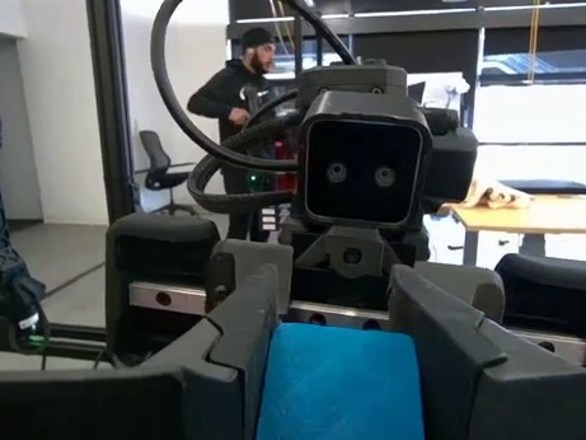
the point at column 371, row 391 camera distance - 7.5 cm
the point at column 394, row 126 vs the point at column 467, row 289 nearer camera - the point at column 467, row 289
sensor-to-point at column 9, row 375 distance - 3.6 cm
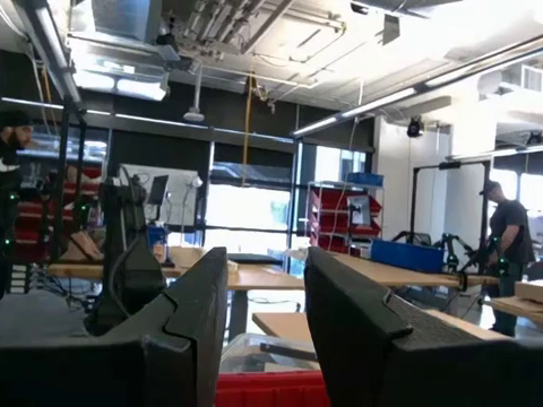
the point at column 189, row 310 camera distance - 6.8 cm
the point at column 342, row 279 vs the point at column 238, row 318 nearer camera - the point at column 342, row 279
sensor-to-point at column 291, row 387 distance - 38.1 cm
